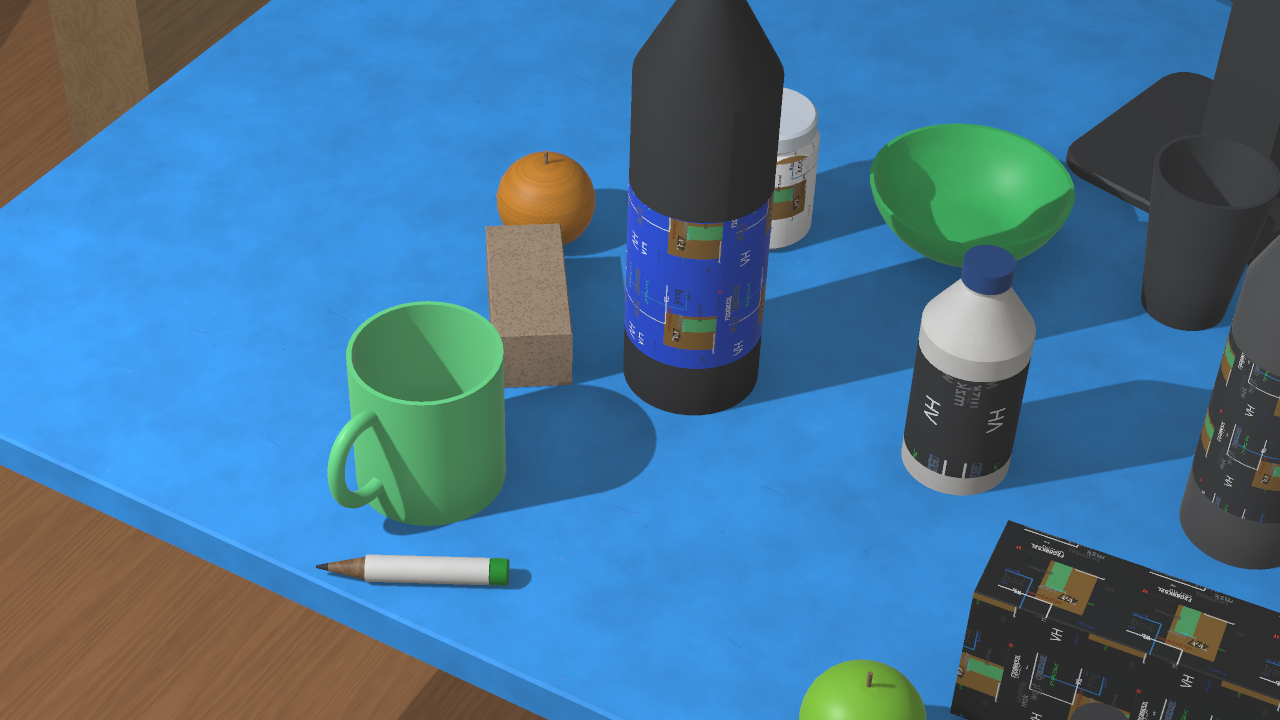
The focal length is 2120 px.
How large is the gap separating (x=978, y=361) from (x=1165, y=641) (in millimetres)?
215

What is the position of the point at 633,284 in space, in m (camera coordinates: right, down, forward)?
(-0.004, -0.047, 1.308)

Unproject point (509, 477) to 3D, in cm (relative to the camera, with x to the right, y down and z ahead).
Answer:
(-8.0, 7.2, 130.3)

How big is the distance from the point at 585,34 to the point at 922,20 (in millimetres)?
271

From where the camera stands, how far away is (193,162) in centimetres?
153.3

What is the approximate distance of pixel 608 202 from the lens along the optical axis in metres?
1.511

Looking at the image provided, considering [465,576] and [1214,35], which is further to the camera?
[1214,35]

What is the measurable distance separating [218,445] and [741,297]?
0.337m

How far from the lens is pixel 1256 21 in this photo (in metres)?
1.441

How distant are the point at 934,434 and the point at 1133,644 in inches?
9.09

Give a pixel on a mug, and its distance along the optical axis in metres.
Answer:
(429, 439), 1.223 metres

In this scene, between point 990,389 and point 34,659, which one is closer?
point 990,389

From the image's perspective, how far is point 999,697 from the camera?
1.149 m

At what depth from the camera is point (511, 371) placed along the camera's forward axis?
4.441 feet

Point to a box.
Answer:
(530, 303)

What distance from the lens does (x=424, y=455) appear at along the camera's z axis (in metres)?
1.231

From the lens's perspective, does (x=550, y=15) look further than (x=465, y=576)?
Yes

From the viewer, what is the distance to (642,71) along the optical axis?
121.2 centimetres

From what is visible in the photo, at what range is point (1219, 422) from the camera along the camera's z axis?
4.000ft
